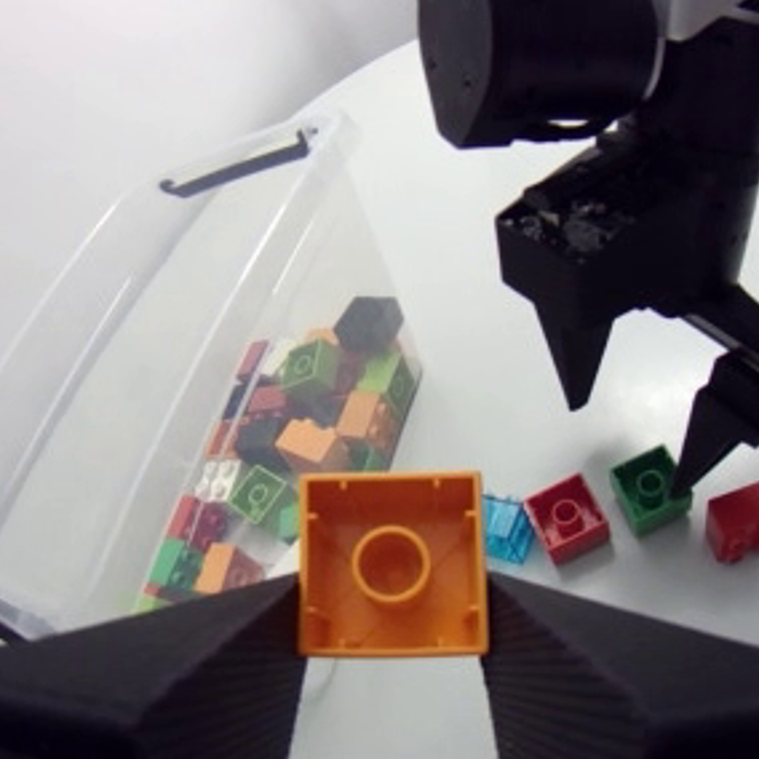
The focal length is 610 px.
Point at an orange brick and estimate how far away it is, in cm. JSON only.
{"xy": [394, 557], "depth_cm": 10.3}
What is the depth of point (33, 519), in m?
0.293
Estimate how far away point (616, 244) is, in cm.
16.9
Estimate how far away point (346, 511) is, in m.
0.105
